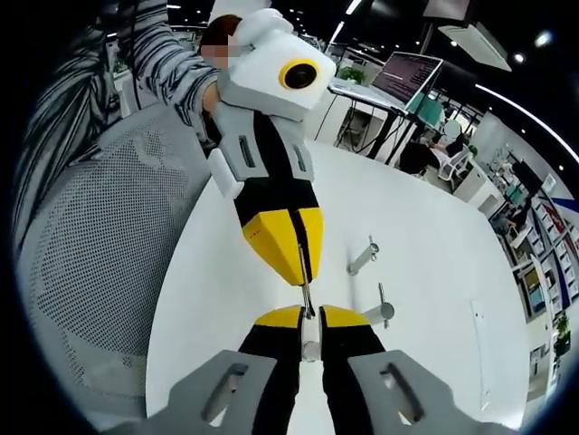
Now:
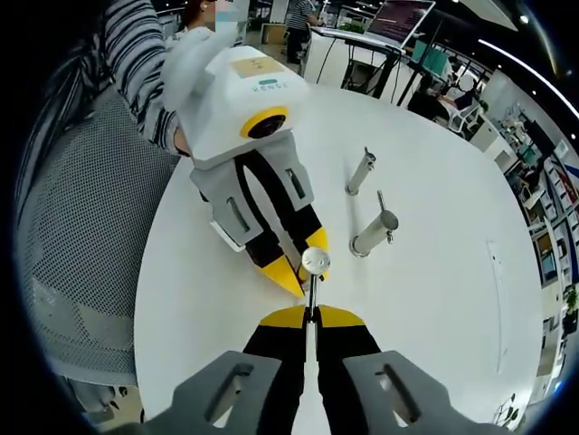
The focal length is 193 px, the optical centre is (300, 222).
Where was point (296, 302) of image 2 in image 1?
hidden
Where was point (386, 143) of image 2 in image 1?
[384, 215]
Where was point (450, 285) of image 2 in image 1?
[432, 347]
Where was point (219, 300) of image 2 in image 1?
hidden
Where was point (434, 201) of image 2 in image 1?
[424, 272]
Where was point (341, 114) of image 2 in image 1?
[344, 183]
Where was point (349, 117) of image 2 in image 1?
[351, 186]
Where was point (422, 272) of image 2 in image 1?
[409, 339]
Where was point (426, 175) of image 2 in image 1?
[418, 245]
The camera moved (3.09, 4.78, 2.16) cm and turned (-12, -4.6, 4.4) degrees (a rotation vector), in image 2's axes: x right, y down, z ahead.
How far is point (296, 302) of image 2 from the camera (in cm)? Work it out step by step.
Same point in image 1: hidden, so can't triangulate
Depth by eye ≈ 16.9 cm
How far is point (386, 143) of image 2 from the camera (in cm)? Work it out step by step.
Same point in image 1: (384, 215)
Lens distortion: too large to triangulate
Depth by eye ≈ 32.0 cm
